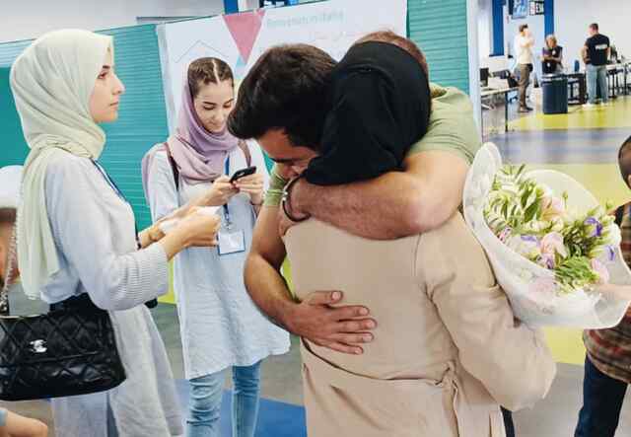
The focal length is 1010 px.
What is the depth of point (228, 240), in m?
3.87
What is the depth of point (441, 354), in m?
2.58
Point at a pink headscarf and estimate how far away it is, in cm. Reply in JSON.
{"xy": [193, 146], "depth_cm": 393.4}
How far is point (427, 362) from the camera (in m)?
2.58
